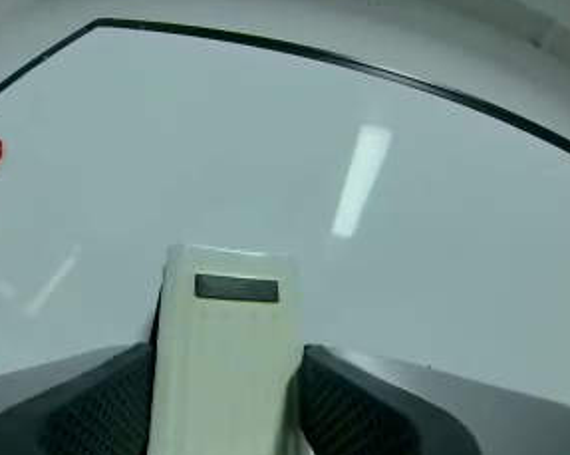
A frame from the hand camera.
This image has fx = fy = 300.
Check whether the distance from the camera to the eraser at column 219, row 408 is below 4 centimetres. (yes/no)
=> No.
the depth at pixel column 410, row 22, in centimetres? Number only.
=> 117.0
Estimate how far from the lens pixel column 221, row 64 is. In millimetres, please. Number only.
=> 243
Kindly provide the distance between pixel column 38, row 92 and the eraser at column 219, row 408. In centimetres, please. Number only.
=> 32.0
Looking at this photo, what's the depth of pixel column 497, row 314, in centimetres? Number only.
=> 14.5
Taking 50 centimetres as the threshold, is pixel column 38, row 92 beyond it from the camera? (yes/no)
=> No.
